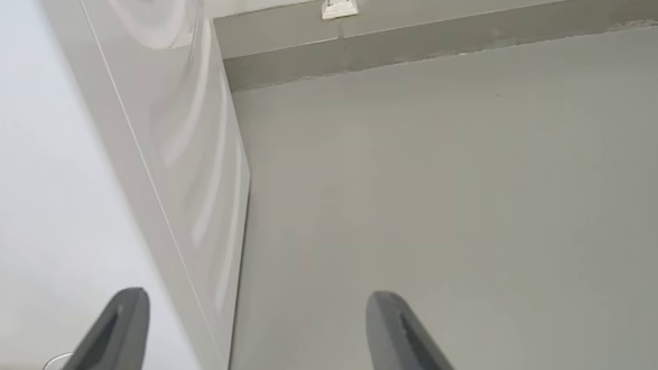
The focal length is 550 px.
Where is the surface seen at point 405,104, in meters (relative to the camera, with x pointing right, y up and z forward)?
(0.119, 0.128, 0.938)

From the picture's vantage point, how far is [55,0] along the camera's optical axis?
11.54 inches

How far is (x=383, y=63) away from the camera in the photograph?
104.5cm

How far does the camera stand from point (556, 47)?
3.313 feet

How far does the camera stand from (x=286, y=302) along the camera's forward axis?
62.8 centimetres

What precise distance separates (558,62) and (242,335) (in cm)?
68.9

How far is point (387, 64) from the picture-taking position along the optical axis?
1.04 meters

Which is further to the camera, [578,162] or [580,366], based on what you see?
[578,162]

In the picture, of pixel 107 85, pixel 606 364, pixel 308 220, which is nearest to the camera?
pixel 107 85

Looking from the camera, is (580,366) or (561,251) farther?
(561,251)

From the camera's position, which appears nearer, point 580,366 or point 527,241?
point 580,366

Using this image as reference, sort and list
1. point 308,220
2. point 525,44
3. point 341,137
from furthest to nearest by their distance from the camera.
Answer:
1. point 525,44
2. point 341,137
3. point 308,220

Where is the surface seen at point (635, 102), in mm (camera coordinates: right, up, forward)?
(416, 112, 847)

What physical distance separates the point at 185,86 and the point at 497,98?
0.55 metres

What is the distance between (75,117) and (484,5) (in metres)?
0.87

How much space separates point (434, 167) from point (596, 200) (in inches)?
7.68

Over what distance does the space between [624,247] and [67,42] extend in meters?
0.58

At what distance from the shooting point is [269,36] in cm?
105.3

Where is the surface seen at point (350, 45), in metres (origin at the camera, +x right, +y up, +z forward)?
(0.035, 0.245, 1.020)

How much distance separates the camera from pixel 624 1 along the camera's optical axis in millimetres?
1006

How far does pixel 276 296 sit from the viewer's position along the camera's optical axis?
63.6 centimetres

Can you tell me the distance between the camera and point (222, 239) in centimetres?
59.5

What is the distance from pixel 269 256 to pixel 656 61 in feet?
2.19
